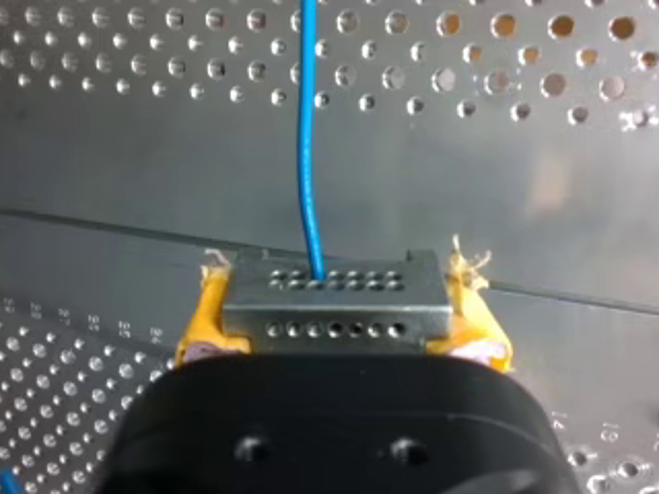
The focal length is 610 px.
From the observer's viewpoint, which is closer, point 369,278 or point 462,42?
point 369,278

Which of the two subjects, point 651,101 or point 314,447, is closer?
point 314,447

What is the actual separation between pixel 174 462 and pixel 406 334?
0.181 ft

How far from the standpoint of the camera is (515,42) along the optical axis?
229mm

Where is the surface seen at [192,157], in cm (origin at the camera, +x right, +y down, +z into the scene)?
(-6.4, -4.2, 29.0)

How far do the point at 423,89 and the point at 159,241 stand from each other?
0.493 feet

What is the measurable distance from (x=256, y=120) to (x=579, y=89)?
0.435 ft

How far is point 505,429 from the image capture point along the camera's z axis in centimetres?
7.6

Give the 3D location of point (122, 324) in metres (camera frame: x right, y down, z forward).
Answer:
(-0.111, 0.041, 0.331)

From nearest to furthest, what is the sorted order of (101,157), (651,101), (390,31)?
(651,101), (390,31), (101,157)

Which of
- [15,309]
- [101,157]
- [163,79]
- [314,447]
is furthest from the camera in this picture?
[15,309]

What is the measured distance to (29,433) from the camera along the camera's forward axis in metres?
0.379

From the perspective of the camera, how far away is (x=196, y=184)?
11.54 inches

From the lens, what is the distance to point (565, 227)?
24.0 cm

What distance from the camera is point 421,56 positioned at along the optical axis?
24.3 centimetres

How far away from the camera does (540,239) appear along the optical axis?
244 mm

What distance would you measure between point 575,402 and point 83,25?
0.277 metres

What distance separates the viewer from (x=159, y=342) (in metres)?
0.326

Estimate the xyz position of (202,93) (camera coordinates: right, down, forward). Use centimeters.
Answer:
(-5.8, -7.0, 28.4)

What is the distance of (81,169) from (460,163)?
0.190m

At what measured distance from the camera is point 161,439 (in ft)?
0.245

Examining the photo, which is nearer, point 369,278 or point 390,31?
point 369,278

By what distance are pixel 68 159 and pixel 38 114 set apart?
0.027 m
